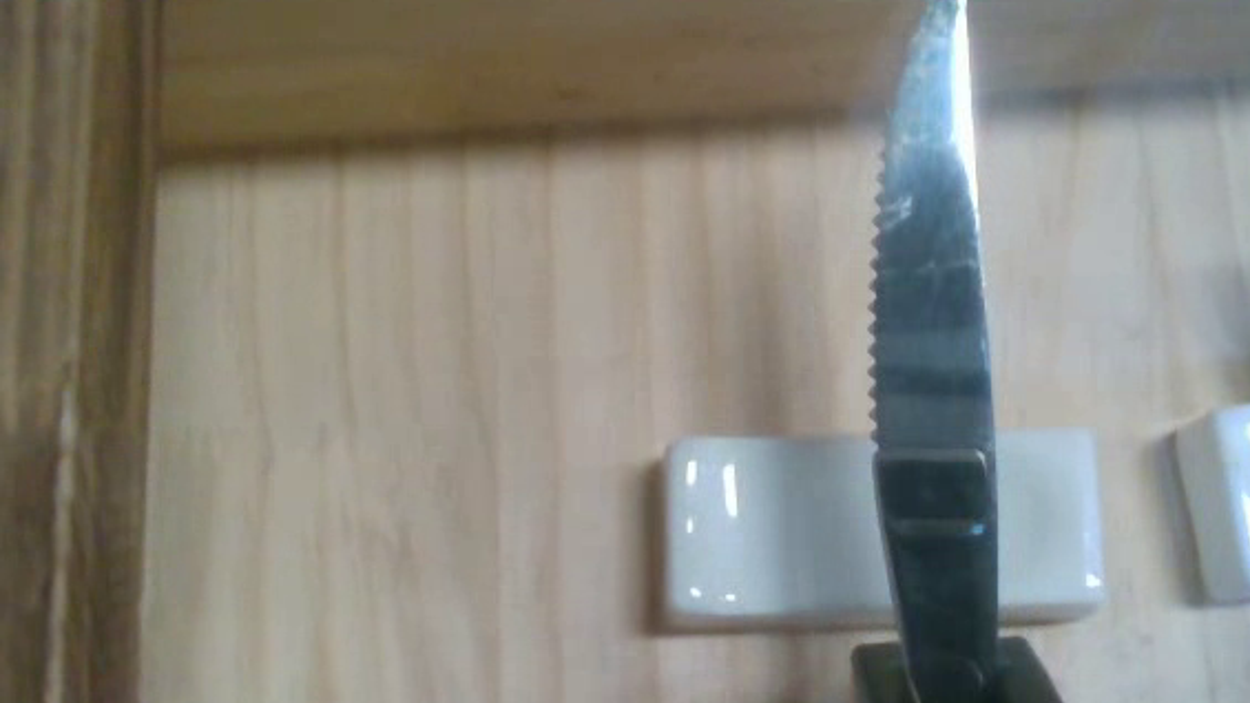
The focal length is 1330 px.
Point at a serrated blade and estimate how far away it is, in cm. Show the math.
Position in the image: (932, 387)
Edge pixels: (875, 365), (988, 360)
Size in the image = sqrt((988 - 875)^2 + (365 - 360)^2) = 113 px
Actual size ≈ 1.4 cm
Depth = focal length * actual size / size in the image = 1330 * 1.4 / 113 = 16.5 cm
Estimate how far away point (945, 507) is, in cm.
16.5
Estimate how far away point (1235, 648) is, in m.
0.235
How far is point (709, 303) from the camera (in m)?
0.250
